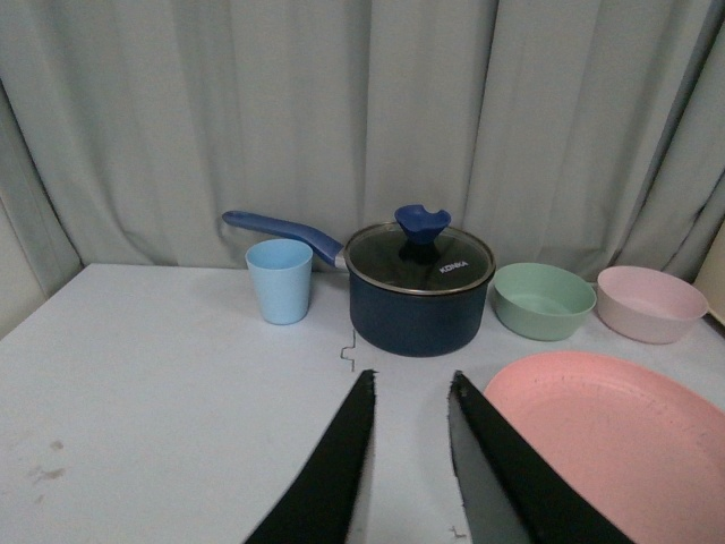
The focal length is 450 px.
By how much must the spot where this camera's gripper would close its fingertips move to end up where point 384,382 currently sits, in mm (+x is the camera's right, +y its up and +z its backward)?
(14, -86, -365)

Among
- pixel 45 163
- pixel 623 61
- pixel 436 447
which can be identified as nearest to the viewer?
pixel 436 447

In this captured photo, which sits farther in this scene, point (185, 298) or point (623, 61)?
point (185, 298)

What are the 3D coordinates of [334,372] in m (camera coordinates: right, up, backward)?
(-0.029, -0.099, -0.479)

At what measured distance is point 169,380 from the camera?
0.47 m

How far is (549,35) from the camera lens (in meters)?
0.45

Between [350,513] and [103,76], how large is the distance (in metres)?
0.58

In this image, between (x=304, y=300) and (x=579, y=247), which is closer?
(x=304, y=300)

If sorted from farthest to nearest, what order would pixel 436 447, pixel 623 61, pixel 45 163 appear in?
pixel 45 163
pixel 623 61
pixel 436 447

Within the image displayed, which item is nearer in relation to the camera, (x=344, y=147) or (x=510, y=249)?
(x=344, y=147)

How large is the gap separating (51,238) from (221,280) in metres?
0.22

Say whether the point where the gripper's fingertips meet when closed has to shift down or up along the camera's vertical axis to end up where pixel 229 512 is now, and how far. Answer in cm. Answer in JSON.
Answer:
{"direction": "down", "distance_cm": 15.8}

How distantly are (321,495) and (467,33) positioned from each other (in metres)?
0.49

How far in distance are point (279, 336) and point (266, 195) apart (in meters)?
0.17

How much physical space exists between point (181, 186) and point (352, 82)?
24.6 cm

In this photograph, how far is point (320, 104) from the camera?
1.638 ft

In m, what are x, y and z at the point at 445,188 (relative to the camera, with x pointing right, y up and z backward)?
(0.102, 0.110, -0.555)

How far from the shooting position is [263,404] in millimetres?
440

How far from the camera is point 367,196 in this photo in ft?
1.84

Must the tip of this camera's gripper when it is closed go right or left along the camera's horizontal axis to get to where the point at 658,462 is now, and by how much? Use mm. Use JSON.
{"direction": "right", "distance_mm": 241}

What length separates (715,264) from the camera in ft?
1.85

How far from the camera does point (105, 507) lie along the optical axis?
34.6cm

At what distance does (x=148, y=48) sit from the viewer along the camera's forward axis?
1.524ft

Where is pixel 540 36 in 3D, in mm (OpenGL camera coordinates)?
(178, 242, -448)

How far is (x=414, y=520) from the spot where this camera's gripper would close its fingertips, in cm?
28.4

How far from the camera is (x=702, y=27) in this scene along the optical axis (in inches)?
17.92

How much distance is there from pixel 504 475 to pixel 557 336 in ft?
1.63
